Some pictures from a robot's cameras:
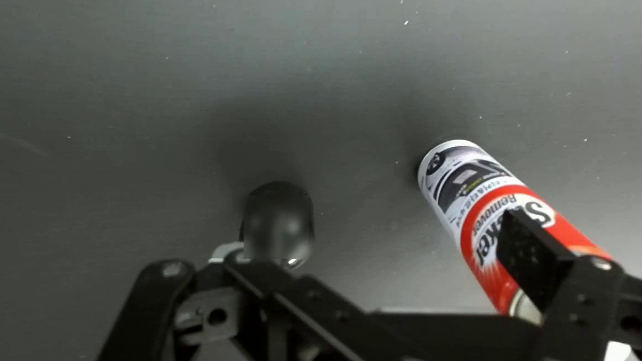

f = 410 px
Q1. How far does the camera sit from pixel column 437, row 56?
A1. ~26.8 cm

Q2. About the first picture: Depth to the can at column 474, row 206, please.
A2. ~21.9 cm

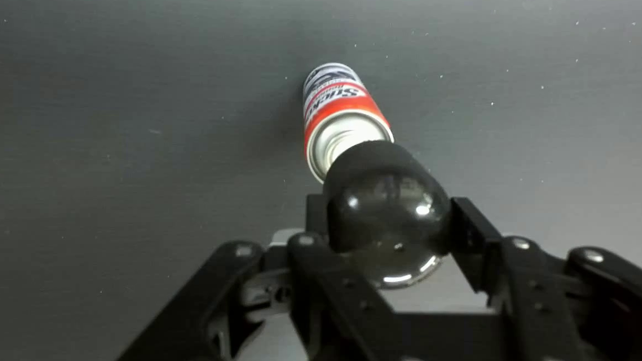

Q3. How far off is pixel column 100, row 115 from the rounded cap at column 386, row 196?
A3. ~31.5 cm

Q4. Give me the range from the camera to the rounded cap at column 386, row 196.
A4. ~15.2 cm

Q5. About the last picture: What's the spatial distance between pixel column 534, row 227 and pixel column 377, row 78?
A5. ~24.0 cm

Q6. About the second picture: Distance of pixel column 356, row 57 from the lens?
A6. ~35.2 cm

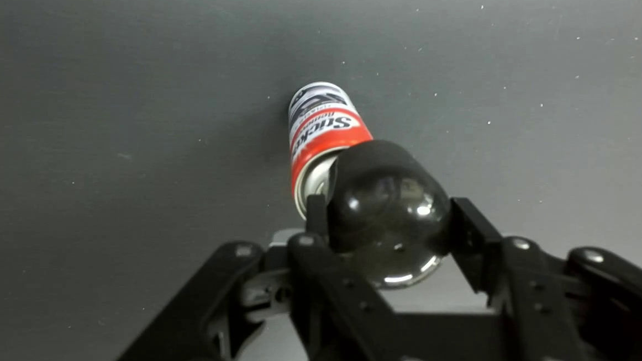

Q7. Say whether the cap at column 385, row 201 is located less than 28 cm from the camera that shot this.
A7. yes

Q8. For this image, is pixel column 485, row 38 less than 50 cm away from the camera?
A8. yes

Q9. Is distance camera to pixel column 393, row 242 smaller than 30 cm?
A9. yes

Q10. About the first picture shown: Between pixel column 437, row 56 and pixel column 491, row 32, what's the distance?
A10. ~3.7 cm

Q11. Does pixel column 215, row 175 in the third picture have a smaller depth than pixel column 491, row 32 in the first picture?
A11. no

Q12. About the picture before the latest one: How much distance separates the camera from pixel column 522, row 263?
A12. ~11.2 cm

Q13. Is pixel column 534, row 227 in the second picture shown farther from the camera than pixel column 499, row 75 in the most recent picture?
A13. yes

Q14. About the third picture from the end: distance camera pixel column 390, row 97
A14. ~27.8 cm

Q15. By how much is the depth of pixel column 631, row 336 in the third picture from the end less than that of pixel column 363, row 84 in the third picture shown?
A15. 21.2 cm

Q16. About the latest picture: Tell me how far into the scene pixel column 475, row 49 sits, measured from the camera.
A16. ~32.4 cm

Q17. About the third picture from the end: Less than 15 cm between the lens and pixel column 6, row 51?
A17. no

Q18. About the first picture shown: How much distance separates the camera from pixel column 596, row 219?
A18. ~32.7 cm

